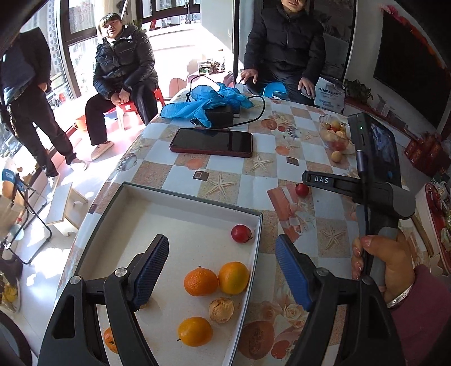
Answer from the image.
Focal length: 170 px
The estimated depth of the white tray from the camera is 0.23 m.
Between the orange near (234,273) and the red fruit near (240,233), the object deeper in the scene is the red fruit.
